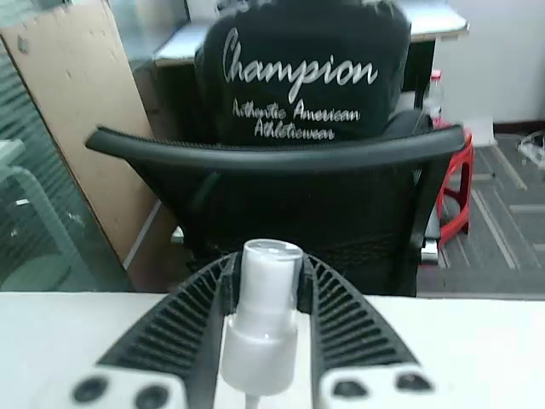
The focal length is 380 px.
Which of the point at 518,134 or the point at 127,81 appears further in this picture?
the point at 518,134

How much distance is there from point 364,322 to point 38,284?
1154 mm

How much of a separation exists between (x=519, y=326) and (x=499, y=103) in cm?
178.3

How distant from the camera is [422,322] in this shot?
1.458 feet

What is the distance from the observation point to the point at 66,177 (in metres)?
1.081

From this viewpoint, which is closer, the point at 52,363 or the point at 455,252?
the point at 52,363

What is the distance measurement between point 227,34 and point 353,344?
67.4 cm

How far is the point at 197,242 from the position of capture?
72.8 cm

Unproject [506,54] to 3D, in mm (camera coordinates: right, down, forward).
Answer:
(1021, -683, 1742)

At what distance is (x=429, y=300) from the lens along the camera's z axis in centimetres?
46.6

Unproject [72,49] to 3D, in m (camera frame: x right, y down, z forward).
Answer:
(-0.575, -0.429, 1.066)

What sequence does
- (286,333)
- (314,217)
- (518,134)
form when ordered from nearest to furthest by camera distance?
1. (286,333)
2. (314,217)
3. (518,134)

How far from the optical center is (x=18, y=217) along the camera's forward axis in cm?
96.0

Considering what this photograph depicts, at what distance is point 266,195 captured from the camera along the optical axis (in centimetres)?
56.8

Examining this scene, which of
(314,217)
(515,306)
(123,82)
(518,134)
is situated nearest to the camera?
(515,306)

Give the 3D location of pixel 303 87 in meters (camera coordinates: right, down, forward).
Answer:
(0.040, -0.203, 0.665)

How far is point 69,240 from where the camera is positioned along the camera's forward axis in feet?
3.633

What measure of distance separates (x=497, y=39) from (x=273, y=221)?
164.8 centimetres

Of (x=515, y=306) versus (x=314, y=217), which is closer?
(x=515, y=306)

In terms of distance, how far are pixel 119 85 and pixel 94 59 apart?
0.435ft

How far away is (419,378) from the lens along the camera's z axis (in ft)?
0.249

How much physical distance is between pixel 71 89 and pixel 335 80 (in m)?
0.794

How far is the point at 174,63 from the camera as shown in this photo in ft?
4.692
